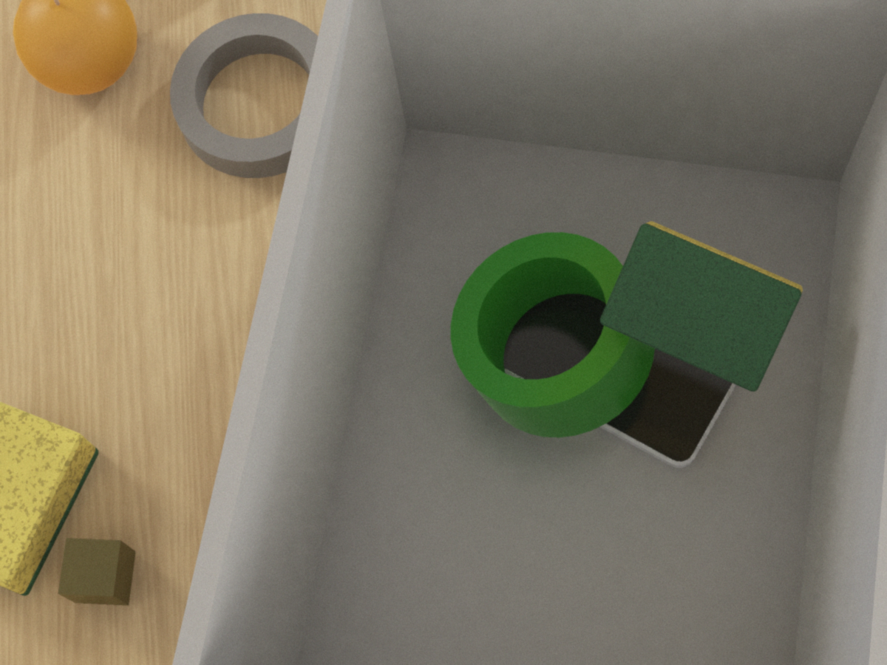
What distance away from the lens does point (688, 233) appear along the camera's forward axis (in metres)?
0.907

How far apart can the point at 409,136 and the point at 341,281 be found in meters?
0.173

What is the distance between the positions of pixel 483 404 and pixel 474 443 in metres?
0.025

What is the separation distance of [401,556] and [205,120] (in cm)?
32.2

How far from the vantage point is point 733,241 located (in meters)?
0.903

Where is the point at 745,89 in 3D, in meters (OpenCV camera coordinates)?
(0.171, -0.138, 0.827)

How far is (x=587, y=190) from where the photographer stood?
922 mm

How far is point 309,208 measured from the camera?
707 millimetres

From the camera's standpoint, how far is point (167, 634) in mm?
849

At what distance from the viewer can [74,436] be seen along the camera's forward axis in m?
0.856

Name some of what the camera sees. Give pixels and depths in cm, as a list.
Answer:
- block (97, 571): 83.2 cm

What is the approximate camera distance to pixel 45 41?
915 millimetres

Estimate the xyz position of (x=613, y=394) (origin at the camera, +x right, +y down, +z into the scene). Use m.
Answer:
(0.095, 0.035, 0.812)

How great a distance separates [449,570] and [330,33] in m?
0.318

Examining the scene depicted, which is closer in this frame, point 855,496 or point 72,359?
point 855,496

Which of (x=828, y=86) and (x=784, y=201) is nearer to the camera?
(x=828, y=86)

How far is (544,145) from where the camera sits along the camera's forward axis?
3.068ft

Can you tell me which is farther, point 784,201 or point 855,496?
point 784,201
